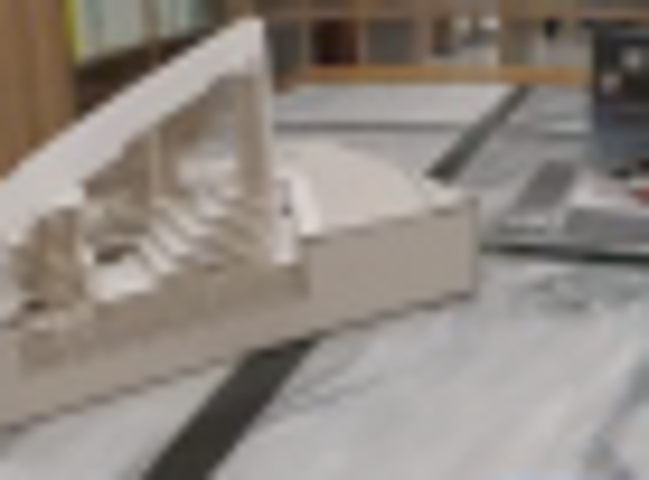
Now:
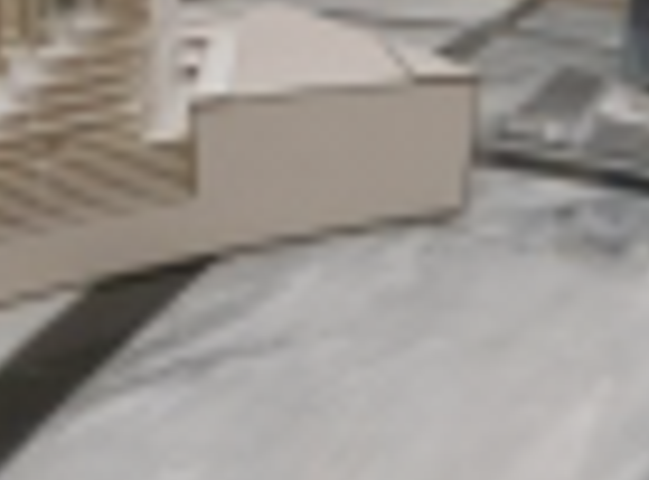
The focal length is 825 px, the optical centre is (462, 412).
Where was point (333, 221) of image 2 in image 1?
[392, 306]
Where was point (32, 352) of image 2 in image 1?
[218, 399]
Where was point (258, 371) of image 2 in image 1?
[364, 399]
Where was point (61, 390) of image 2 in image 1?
[246, 419]
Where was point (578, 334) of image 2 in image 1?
[554, 362]
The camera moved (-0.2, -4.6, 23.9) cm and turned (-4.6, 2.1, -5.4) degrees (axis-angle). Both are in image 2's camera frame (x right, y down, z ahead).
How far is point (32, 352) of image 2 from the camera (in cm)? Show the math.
Same point in image 1: (218, 399)
Lens distortion: too large to triangulate
Depth ≈ 33.4 cm
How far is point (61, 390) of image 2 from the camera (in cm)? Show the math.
Same point in image 1: (246, 419)
Lens distortion: too large to triangulate
Depth ≈ 31.3 cm
